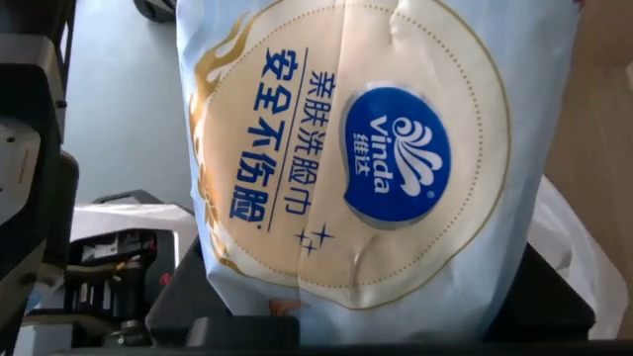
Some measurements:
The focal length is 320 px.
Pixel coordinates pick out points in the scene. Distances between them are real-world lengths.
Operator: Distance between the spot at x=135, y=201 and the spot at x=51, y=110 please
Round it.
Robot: 26 in
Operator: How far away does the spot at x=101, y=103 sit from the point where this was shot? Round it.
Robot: 52 in
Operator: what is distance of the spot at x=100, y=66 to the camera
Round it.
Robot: 57 in
